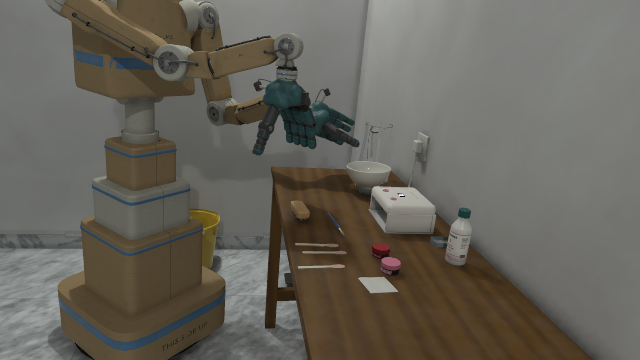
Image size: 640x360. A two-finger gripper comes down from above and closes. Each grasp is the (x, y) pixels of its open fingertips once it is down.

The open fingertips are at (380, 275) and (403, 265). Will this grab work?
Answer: Yes

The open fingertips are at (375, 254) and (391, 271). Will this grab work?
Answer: No

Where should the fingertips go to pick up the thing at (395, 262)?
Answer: [[375, 266], [404, 272]]

